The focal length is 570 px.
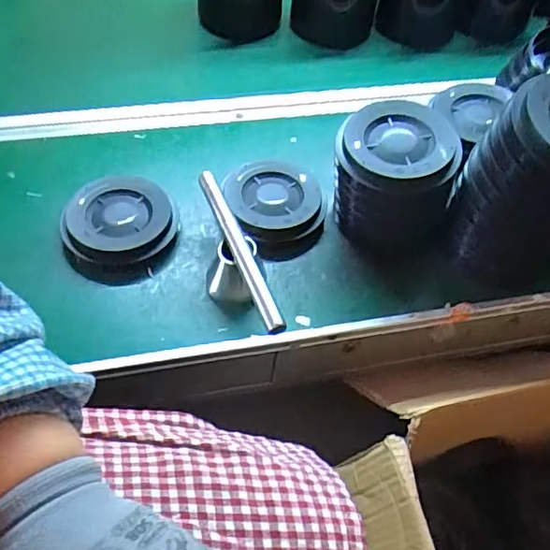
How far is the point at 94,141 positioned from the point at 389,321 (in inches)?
16.59

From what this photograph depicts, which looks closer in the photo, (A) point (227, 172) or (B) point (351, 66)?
(A) point (227, 172)

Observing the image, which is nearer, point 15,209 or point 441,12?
point 15,209

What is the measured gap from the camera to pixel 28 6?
38.39 inches

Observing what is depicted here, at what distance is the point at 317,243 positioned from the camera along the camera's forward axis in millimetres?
638

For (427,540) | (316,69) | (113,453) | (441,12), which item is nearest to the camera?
(113,453)

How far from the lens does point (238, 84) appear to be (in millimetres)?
906

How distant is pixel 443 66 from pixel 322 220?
0.41 metres

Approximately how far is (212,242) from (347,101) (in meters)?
0.32

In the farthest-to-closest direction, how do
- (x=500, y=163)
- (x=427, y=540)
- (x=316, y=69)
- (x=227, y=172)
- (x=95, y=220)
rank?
1. (x=316, y=69)
2. (x=227, y=172)
3. (x=95, y=220)
4. (x=500, y=163)
5. (x=427, y=540)

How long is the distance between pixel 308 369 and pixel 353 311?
0.368ft

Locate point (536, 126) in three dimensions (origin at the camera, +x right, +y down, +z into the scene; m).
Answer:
(0.219, -0.124, 0.479)

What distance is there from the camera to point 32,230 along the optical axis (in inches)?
27.22

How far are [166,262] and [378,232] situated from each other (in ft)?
0.78

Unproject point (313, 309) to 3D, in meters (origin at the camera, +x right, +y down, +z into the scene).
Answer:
(0.040, 0.036, 0.594)

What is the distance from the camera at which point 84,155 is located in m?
0.70

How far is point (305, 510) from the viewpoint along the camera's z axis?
0.38 metres

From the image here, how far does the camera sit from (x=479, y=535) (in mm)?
682

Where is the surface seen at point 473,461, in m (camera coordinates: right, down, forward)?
(0.247, 0.232, 0.709)

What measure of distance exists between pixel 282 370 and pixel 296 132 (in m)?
0.31

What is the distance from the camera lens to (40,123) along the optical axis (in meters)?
0.72

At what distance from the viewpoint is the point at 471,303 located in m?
0.60

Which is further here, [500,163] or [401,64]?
[401,64]
